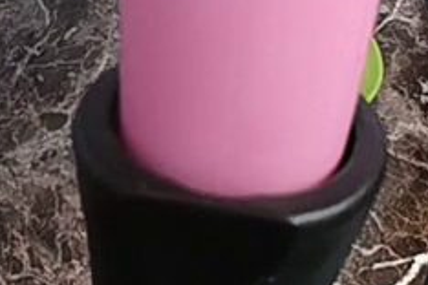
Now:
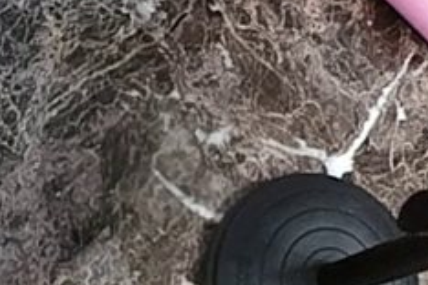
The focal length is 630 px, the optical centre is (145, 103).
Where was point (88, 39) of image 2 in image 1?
out of view
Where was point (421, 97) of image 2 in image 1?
out of view
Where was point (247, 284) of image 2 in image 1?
out of view
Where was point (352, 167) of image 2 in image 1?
out of view
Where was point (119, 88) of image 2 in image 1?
out of view
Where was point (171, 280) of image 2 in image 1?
out of view
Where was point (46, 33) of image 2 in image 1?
out of view
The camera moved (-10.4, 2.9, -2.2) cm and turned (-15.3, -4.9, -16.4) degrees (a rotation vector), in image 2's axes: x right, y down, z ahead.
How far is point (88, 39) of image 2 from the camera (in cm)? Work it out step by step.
Same point in image 1: out of view, so can't triangulate
Depth ≈ 32.2 cm
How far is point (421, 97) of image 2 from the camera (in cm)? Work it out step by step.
Same point in image 1: out of view, so can't triangulate
Depth ≈ 35.0 cm
